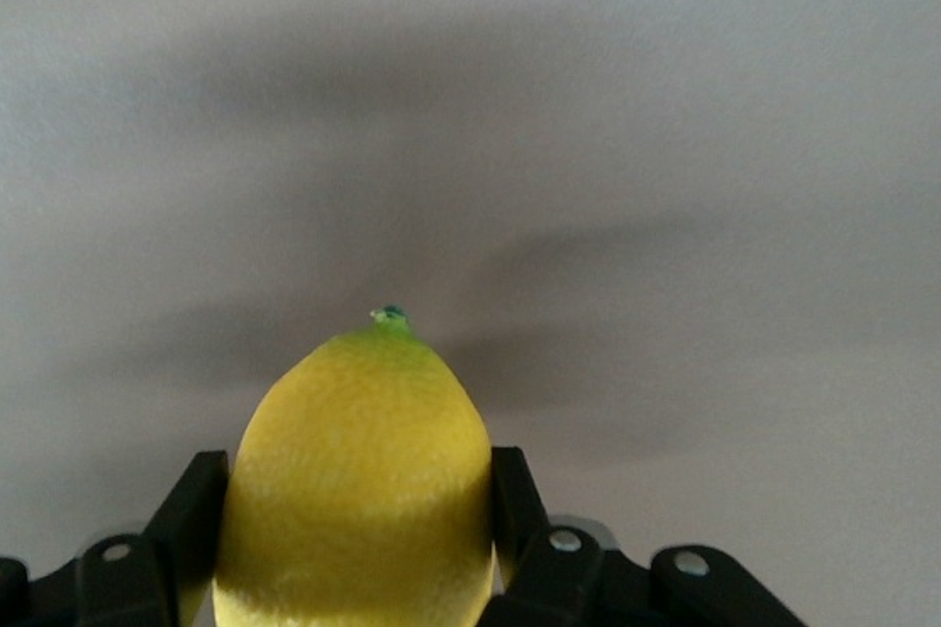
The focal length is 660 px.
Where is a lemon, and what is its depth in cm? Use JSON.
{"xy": [358, 532], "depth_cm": 12.2}
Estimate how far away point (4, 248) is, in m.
0.215
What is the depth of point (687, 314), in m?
0.191
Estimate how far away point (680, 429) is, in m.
0.204
